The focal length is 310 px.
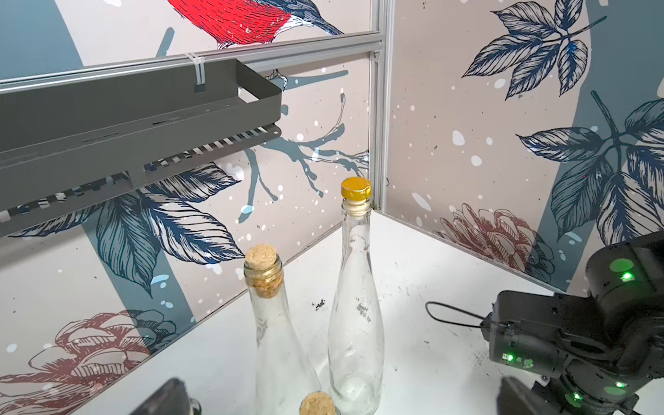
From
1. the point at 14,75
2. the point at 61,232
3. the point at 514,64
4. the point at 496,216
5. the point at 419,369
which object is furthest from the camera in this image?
the point at 496,216

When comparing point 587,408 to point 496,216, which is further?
point 496,216

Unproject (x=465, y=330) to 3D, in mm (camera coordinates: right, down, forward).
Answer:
(243, 209, 556)

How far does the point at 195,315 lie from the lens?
2.045 ft

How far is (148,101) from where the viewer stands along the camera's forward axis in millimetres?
416

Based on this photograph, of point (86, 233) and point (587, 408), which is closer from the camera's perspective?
point (587, 408)

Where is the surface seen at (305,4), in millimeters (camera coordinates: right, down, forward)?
(-50, -358, 597)

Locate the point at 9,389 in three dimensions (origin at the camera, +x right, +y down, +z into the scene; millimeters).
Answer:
(-446, 236, 436)

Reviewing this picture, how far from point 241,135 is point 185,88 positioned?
0.331ft

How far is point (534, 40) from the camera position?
1.714ft

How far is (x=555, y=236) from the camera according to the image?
2.084 feet

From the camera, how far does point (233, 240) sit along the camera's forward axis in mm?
646

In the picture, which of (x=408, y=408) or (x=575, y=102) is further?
(x=575, y=102)

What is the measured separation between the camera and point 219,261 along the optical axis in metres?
0.632

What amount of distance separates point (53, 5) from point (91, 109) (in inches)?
4.48

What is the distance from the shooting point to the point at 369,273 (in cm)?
35.0

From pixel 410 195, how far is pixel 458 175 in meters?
0.161

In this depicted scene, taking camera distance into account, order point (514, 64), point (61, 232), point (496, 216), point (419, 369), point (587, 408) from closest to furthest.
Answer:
point (587, 408) < point (61, 232) < point (419, 369) < point (514, 64) < point (496, 216)

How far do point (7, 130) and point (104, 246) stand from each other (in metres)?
0.194

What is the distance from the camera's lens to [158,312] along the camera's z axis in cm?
56.7

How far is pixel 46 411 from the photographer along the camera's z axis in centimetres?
47.6

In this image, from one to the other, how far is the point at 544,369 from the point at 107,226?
0.578m

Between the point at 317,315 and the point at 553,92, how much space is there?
1.849ft
